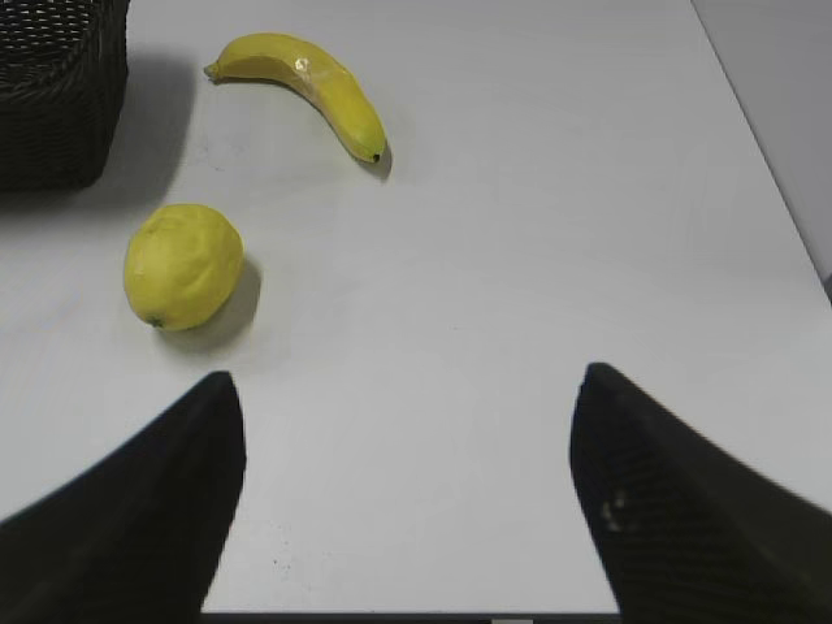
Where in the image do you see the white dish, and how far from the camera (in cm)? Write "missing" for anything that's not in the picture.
missing
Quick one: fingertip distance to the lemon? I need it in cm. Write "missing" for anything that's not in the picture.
28 cm
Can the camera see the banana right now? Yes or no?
yes
